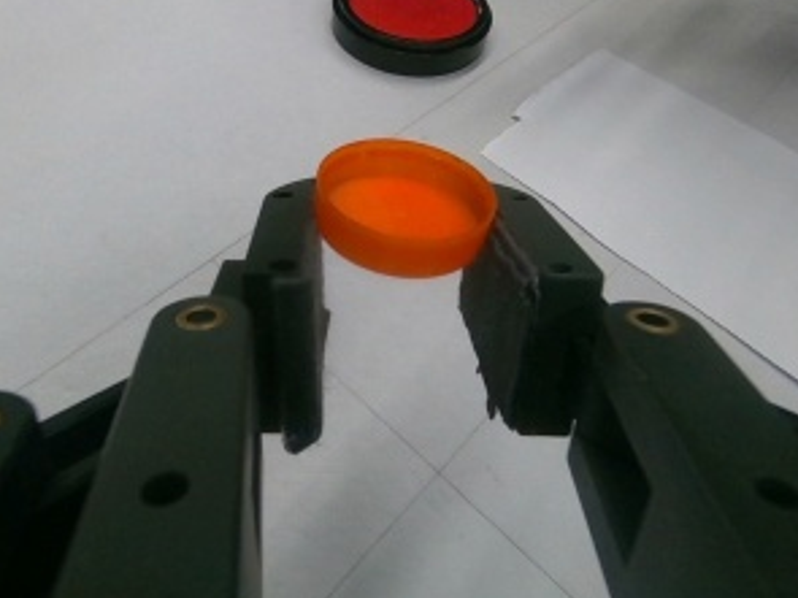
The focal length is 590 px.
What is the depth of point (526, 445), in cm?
15.5
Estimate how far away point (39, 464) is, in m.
0.06
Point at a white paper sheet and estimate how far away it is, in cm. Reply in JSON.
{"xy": [775, 244], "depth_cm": 20.5}
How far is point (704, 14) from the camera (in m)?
0.29
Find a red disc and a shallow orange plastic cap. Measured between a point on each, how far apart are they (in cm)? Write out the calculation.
Red disc: at (407, 1), depth ≈ 25.1 cm
Shallow orange plastic cap: at (428, 207), depth ≈ 11.5 cm
Difference across the image ≈ 10.7 cm
Depth difference = 25.1 - 11.5 = 13.6 cm
Straight-line distance = √(difference across the image² + depth difference²) = √(10.7² + 13.6²) = 17.3 cm
